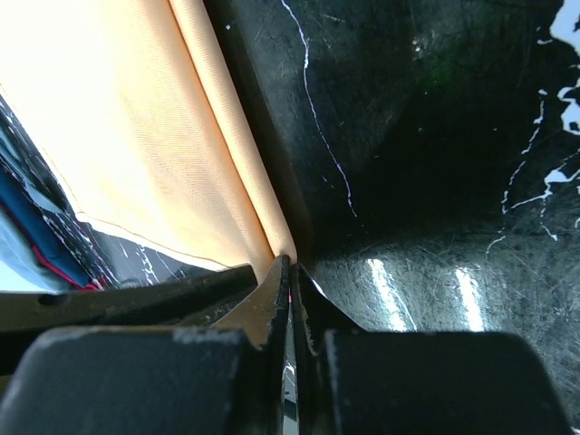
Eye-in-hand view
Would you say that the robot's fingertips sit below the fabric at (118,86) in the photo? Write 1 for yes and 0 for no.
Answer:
1
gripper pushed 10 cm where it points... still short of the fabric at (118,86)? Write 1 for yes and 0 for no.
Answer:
0
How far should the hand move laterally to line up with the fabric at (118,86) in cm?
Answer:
Left: 7.6 cm
